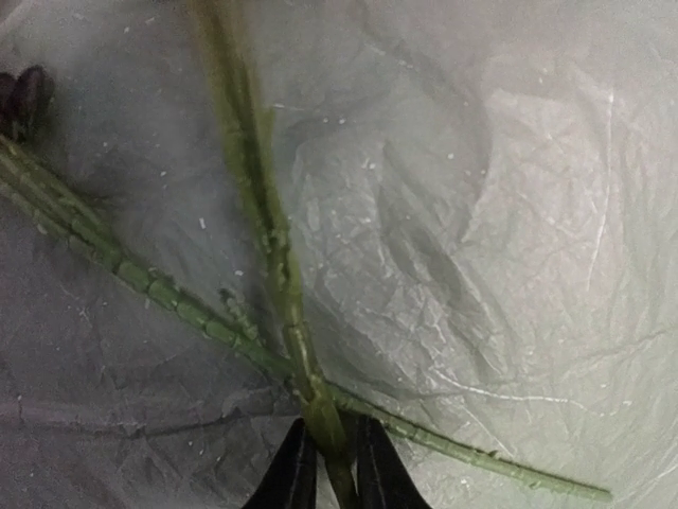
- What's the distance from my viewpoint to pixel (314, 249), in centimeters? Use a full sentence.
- In this image, the depth of pixel (314, 249) is roughly 9.3 cm.
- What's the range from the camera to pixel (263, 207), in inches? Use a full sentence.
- The camera is separated from pixel (263, 207) by 3.6 in.
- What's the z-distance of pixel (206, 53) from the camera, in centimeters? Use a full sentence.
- In this image, the depth of pixel (206, 53) is roughly 9.5 cm.
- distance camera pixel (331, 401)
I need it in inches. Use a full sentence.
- The range from the camera to pixel (331, 401) is 3.8 in.
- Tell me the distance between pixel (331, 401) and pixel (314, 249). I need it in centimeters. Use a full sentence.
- The distance from pixel (331, 401) to pixel (314, 249) is 4.3 cm.
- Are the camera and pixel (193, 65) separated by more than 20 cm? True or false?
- false
